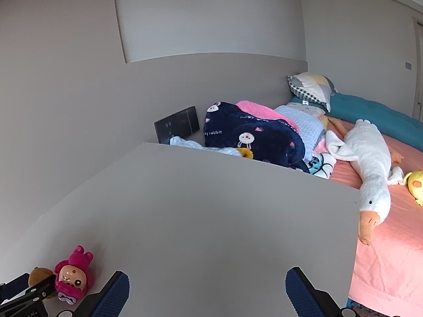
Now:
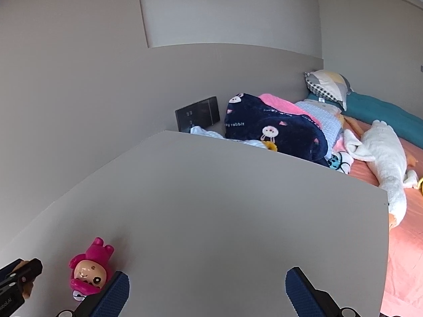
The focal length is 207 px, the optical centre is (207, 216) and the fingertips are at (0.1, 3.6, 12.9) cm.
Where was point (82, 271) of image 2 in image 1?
[65, 274]
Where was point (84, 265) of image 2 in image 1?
[67, 269]
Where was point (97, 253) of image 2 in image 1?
[78, 259]
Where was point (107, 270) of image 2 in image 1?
[87, 273]
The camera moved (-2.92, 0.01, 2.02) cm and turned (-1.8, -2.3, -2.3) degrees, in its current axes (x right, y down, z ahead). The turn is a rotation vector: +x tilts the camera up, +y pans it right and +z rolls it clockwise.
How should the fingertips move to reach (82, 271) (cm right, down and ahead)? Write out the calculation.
In image 1: (65, 274)
Lens distortion: too large to triangulate
Estimated depth ≈ 15.6 cm
Right of the camera ≈ -11.3 cm
Down from the camera ≈ 5.0 cm
From the fingertips = (right, down, depth) - fingertips = (-11.3, 5.0, 15.6) - (0.1, 3.6, 12.9) = (-11.4, 1.4, 2.7) cm
Between the fingers? no
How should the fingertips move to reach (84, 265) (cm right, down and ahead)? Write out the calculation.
In image 1: (67, 269)
Lens distortion: too large to triangulate
Estimated depth ≈ 16.0 cm
Right of the camera ≈ -11.2 cm
Down from the camera ≈ 4.5 cm
From the fingertips = (right, down, depth) - fingertips = (-11.2, 4.5, 16.0) - (0.1, 3.6, 12.9) = (-11.3, 0.9, 3.1) cm
Between the fingers? no
